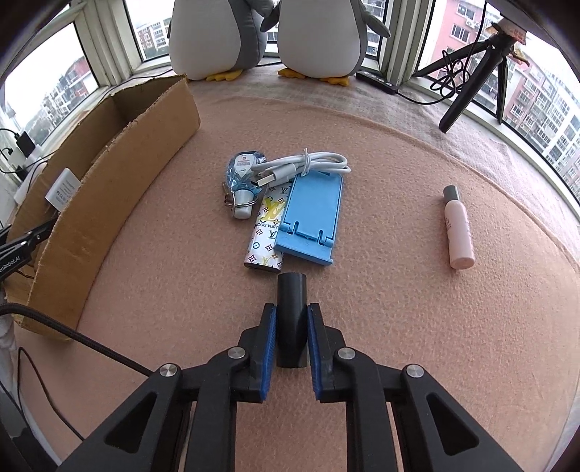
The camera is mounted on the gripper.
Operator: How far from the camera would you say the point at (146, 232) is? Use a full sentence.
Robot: The point at (146, 232) is at a depth of 15.2 cm.
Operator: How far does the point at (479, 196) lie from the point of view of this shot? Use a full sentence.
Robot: Relative to the camera, the point at (479, 196) sits at a depth of 16.6 cm.
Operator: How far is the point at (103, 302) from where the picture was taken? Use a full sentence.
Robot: In camera coordinates, the point at (103, 302) has a depth of 12.9 cm.
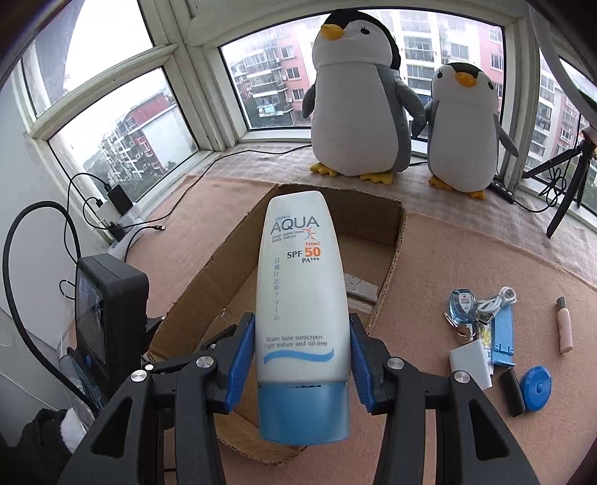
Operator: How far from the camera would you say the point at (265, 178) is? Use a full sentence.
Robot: The point at (265, 178) is at a depth of 43.6 cm.
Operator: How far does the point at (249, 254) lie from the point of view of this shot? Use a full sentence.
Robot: Relative to the camera, the point at (249, 254) sits at a depth of 27.7 cm.
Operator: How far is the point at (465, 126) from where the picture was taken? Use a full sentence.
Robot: In camera coordinates, the point at (465, 126) has a depth of 22.1 cm.
